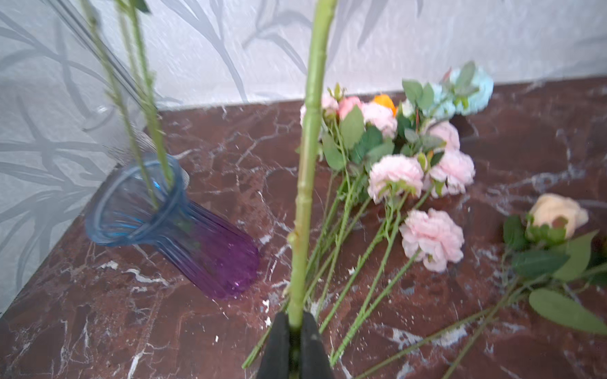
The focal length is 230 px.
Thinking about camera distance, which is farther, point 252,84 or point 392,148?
point 252,84

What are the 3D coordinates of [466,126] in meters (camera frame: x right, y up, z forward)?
(0.300, 0.109, 0.447)

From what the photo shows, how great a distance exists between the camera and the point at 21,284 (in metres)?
0.540

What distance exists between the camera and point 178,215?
22.6cm

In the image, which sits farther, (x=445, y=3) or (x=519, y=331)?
(x=445, y=3)

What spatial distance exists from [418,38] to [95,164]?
91.7cm

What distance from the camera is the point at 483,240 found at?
1.106 ft

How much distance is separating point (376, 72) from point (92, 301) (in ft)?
2.447

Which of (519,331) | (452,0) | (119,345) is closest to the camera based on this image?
(519,331)

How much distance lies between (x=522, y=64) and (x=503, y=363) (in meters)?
0.499

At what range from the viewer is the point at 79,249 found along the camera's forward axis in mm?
507

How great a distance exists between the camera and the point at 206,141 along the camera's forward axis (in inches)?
24.03

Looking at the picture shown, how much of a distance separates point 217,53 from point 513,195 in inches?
26.99

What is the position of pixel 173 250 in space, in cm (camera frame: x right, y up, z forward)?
(-14.5, -6.3, 24.9)

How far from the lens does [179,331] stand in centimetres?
35.9

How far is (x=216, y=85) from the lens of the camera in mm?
683

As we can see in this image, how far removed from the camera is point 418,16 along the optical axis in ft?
1.487

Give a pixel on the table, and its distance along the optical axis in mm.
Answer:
(77, 339), 388 mm
